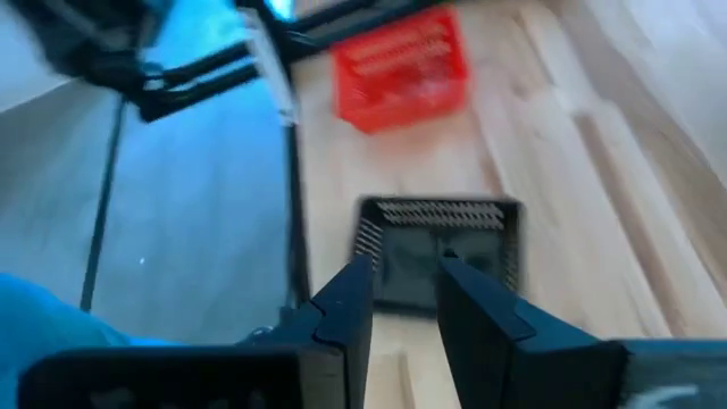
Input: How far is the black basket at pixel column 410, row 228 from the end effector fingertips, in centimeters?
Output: ~28.2cm.
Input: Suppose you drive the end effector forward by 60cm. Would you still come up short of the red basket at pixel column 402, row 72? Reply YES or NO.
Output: NO.
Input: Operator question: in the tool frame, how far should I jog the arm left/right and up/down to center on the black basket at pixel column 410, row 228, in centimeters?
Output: Right by 3.2cm; down by 10.4cm.
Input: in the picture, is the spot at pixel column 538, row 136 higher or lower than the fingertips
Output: Higher.
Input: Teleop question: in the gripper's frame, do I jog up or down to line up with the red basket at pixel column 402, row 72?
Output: Up.
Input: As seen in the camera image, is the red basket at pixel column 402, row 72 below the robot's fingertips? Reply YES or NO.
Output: NO.
